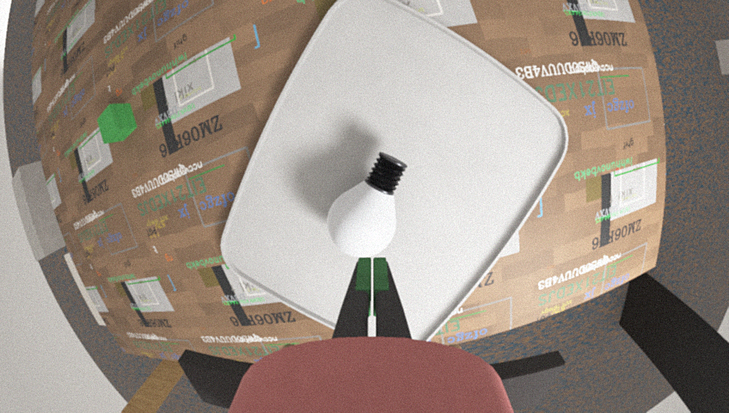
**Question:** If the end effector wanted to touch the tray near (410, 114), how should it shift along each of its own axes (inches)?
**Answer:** 1.3 inches to the right, 2.7 inches up, 5.3 inches forward

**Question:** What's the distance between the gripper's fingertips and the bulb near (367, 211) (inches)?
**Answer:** About 3.3 inches

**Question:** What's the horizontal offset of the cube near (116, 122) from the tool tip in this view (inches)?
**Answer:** 11.4 inches to the left

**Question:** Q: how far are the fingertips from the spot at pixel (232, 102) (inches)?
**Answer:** About 8.6 inches

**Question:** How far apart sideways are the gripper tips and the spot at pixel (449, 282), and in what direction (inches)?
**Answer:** 3.2 inches to the right

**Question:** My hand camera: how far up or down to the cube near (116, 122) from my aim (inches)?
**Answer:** 3.5 inches up

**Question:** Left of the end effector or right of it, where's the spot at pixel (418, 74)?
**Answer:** Right

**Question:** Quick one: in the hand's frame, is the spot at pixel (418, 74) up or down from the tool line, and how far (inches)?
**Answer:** 4.2 inches up

